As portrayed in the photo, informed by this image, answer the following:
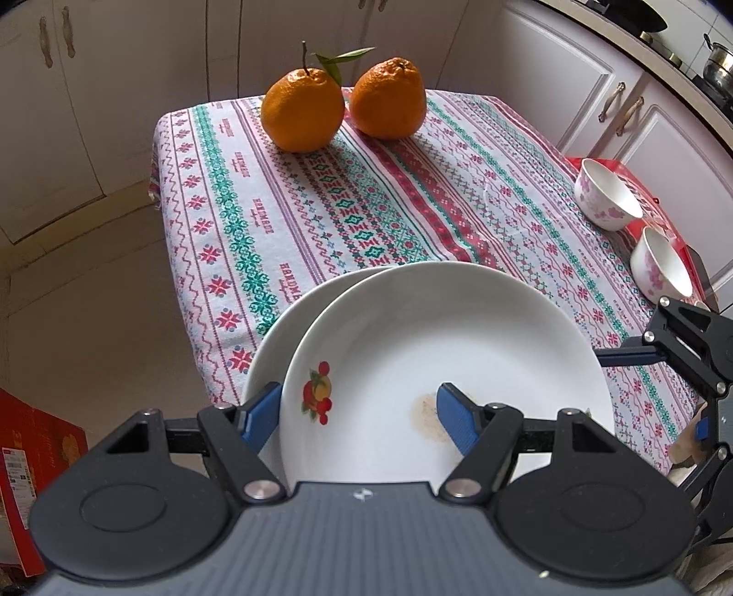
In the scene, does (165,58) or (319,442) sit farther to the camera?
(165,58)

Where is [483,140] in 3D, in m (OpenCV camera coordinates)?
(0.162, -0.226, 0.404)

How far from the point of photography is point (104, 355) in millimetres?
682

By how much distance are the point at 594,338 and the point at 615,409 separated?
0.07 metres

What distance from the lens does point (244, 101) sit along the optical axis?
1.107 ft

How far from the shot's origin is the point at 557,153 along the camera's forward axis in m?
0.46

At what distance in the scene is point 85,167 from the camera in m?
0.65

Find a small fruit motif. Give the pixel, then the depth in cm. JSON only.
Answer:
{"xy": [316, 394], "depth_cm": 14.7}

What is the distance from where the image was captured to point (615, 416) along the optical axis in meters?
0.23

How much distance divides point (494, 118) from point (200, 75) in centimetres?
72.9

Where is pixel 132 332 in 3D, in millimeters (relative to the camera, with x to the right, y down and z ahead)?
(-595, 62, 733)

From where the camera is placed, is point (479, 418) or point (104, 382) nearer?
point (479, 418)

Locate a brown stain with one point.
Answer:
[429,413]

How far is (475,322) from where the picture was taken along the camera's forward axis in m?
0.19

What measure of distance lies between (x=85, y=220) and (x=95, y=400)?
1.837 feet

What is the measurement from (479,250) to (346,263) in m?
0.12

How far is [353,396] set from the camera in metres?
0.16

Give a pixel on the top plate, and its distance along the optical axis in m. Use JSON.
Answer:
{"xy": [440, 367], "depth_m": 0.178}

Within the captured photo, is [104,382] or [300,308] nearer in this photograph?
[300,308]

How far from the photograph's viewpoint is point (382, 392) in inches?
6.49
